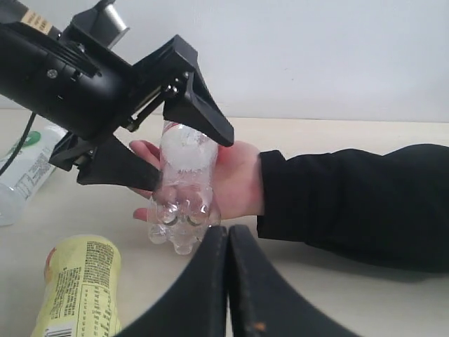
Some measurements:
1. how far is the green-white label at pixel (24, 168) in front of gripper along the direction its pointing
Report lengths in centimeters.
29.7 centimeters
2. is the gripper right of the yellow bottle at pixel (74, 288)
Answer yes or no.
yes
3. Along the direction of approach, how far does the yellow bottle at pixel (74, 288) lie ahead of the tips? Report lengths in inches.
4.5 inches
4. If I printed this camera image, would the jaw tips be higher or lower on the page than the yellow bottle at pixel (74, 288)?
higher
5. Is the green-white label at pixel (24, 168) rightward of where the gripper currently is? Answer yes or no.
no
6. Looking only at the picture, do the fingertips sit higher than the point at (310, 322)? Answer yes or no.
yes
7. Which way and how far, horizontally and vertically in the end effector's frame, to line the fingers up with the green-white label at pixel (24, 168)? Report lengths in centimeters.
left 24.1 centimeters, down 9.1 centimeters
